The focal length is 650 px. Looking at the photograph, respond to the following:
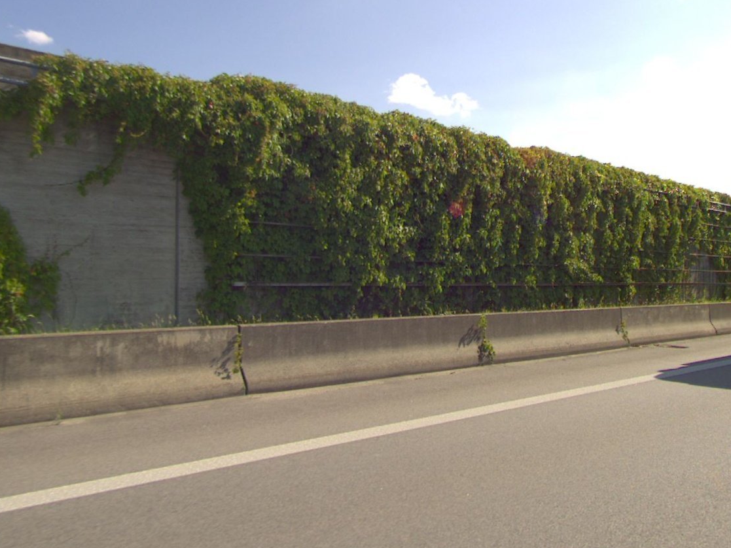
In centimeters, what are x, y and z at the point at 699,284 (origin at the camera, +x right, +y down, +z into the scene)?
(1144, 33, 2216)

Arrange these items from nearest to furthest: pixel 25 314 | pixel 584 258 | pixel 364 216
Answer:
1. pixel 25 314
2. pixel 364 216
3. pixel 584 258

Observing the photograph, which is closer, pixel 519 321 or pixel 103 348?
pixel 103 348

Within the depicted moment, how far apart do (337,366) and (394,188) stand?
13.3 feet

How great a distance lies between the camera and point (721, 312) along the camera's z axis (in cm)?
1862

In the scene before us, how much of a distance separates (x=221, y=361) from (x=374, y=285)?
4605 millimetres

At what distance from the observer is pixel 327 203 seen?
11.2 m

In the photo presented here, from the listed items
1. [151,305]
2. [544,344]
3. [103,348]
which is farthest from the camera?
[544,344]

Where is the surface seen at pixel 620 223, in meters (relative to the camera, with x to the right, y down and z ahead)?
(7.06, -1.33, 17.92)

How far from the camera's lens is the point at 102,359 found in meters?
7.44

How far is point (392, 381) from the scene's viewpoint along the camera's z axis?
31.5 ft

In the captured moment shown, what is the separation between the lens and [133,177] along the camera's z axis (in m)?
9.65

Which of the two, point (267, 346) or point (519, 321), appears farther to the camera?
point (519, 321)

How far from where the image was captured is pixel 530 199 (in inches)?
595

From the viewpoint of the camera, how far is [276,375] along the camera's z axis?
28.8 ft

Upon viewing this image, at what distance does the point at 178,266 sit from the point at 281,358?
96.3 inches

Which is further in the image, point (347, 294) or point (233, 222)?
point (347, 294)

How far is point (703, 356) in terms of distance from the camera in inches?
507

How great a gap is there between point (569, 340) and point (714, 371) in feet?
10.2

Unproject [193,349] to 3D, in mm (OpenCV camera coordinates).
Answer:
(-2153, 913, 8140)

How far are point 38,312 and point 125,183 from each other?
2.13 meters

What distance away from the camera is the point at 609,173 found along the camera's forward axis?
17660mm

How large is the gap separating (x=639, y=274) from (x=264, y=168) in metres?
13.2
